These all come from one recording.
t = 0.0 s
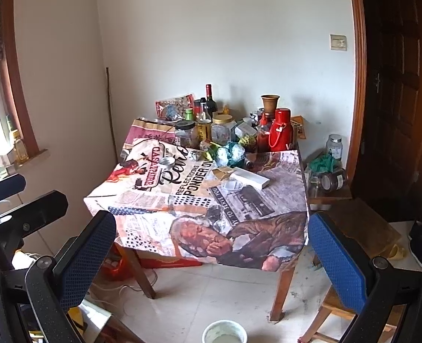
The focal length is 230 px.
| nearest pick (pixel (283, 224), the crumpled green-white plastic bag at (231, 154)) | Pixel (283, 224) |
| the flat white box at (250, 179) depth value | 78.2 cm |
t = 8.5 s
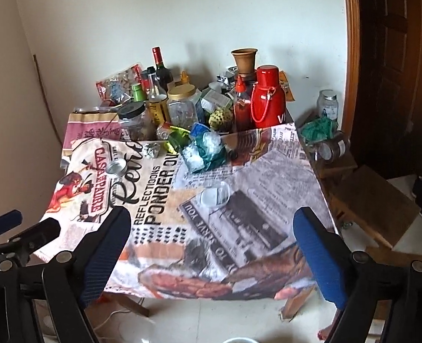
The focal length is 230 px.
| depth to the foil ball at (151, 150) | 66.1 cm |
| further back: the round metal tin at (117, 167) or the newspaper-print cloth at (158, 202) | The round metal tin |
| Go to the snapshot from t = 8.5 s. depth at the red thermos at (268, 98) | 58.8 cm |
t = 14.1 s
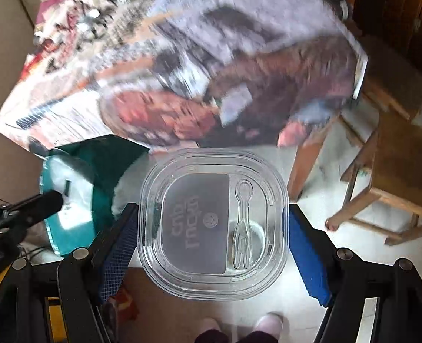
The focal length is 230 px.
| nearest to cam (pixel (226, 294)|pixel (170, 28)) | Pixel (226, 294) |
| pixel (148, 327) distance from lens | 78.9 cm |
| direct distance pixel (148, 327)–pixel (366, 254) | 94.4 cm |
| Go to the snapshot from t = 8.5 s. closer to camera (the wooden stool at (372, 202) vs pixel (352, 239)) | The wooden stool at (372, 202) |
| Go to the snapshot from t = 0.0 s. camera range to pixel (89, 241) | 8.6 cm |
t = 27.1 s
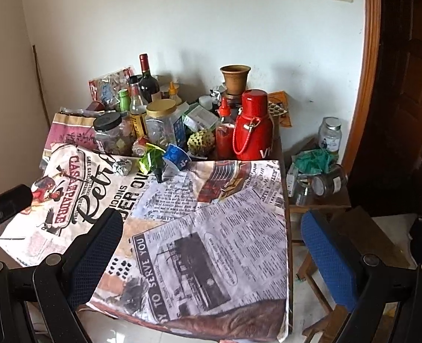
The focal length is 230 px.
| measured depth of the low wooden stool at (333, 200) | 82.0 cm |
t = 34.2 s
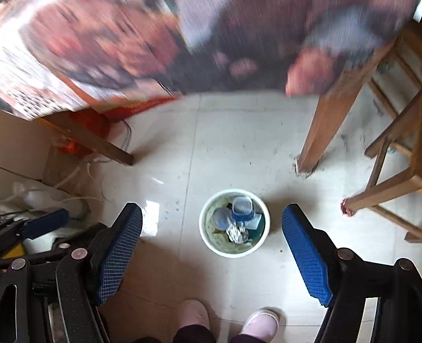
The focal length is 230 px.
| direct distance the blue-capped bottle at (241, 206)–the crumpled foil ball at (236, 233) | 7.9 cm |
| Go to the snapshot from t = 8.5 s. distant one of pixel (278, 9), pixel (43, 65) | Pixel (43, 65) |
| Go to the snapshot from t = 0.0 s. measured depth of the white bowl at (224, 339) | 88.9 cm |
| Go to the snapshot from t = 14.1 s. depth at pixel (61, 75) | 36.0 cm |
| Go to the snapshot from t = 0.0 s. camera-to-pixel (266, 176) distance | 81.7 cm |
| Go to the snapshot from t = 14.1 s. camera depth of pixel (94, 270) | 7.0 cm |
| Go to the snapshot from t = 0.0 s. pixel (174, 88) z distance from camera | 126.8 cm |
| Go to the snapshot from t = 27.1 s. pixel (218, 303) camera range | 34.7 cm |
